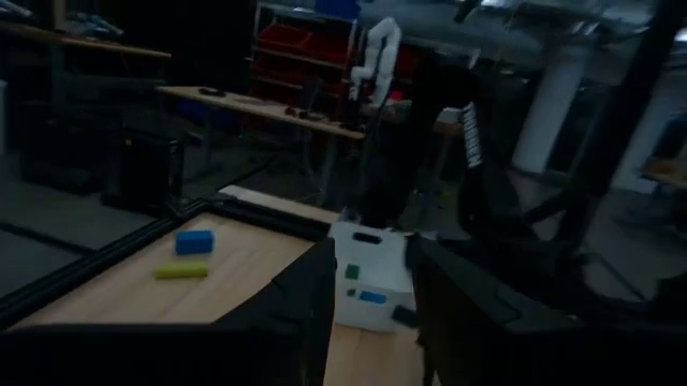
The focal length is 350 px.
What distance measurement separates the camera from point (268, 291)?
0.070m

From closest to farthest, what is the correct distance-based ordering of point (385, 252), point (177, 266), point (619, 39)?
point (177, 266), point (385, 252), point (619, 39)

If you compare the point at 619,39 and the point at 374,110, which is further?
the point at 619,39

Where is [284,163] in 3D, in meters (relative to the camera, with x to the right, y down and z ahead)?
(-0.636, -0.341, 3.640)

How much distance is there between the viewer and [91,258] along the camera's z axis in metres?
0.512

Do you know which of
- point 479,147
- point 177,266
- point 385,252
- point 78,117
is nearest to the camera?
point 479,147

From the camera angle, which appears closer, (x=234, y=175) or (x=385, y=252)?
(x=385, y=252)

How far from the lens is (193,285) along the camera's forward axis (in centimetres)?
52.5

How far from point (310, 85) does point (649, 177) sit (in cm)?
430.5

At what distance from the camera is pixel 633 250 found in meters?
3.497

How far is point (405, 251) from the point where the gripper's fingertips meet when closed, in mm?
550

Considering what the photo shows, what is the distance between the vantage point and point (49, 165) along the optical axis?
2.499 m

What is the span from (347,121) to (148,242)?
7.796 ft

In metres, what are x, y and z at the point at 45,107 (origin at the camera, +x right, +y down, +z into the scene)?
(-2.213, -0.652, 2.535)

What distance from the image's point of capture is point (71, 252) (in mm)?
1850

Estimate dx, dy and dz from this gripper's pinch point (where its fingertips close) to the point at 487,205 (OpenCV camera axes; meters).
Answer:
(0.163, -0.008, 0.313)

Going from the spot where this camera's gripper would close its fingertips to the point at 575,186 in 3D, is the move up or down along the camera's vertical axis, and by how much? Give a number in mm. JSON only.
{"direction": "up", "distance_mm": 37}

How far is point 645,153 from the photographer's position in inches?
175.62

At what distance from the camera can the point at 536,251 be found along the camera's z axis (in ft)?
1.212

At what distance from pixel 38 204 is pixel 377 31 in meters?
2.513

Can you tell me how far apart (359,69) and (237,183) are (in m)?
1.422

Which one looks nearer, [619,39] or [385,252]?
[385,252]

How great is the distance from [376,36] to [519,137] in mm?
3074

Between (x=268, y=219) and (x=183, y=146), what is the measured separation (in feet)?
6.420

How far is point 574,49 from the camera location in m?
4.212

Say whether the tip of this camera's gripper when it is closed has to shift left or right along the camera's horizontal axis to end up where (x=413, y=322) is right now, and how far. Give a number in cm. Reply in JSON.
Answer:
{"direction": "right", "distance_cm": 7.2}

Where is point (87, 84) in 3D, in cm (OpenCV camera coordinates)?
(-221.8, -96.2, 295.2)
